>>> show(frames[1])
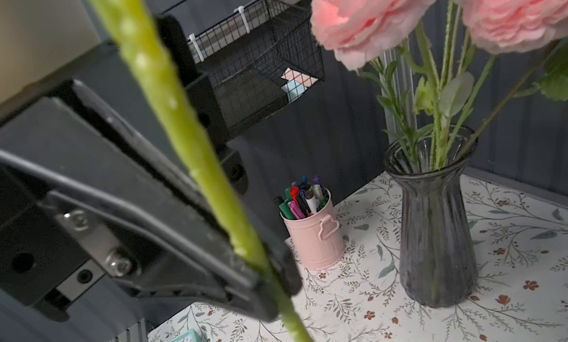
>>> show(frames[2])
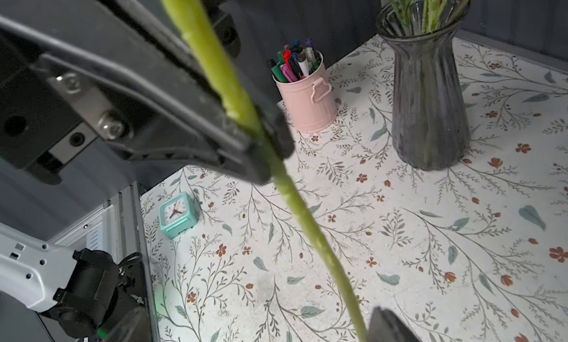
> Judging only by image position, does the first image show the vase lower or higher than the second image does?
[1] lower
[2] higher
1
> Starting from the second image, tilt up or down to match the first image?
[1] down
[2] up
2
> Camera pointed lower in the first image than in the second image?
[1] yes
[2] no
2
